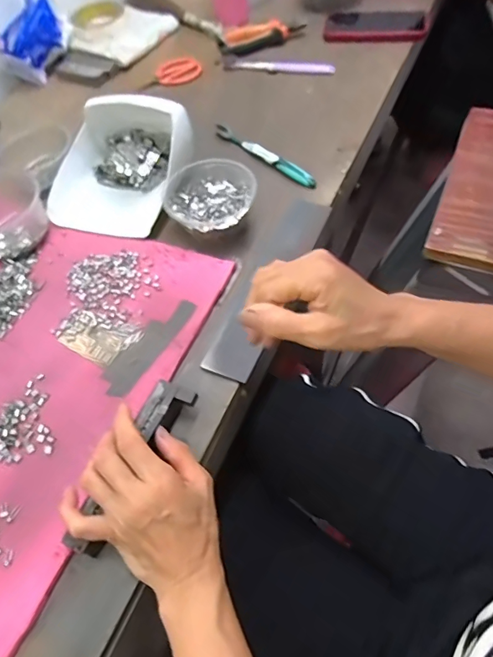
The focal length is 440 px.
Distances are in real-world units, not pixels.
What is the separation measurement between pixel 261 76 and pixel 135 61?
0.22m

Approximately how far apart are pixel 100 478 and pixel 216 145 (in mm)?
480

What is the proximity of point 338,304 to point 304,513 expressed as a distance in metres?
0.32

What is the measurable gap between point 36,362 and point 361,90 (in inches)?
23.82

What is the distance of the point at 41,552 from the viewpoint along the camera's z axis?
0.35 m

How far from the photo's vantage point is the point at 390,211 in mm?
1404

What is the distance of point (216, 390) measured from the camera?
16.71 inches

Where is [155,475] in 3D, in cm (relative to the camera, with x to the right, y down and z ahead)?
(-6.9, 11.1, 33.3)

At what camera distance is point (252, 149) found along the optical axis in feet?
1.96

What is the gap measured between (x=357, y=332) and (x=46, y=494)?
0.29 m

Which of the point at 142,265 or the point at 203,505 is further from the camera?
the point at 142,265

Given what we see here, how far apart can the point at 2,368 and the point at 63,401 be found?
0.08 m

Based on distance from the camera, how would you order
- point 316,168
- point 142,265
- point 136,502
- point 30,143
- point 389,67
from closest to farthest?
point 136,502
point 142,265
point 316,168
point 30,143
point 389,67

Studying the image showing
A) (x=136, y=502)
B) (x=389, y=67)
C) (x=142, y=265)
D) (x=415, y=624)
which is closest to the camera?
(x=136, y=502)

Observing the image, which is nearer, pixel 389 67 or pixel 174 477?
pixel 174 477

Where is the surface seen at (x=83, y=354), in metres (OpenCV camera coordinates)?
(-0.166, 0.027, 0.448)

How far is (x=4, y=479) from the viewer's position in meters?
0.39

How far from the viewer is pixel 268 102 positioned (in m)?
0.66

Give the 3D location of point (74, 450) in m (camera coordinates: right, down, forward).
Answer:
(-0.155, 0.110, 0.397)

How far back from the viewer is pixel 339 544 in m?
0.50

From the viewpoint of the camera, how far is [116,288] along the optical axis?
0.49 meters

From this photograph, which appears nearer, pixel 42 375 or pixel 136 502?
pixel 136 502

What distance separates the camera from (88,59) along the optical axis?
0.75m
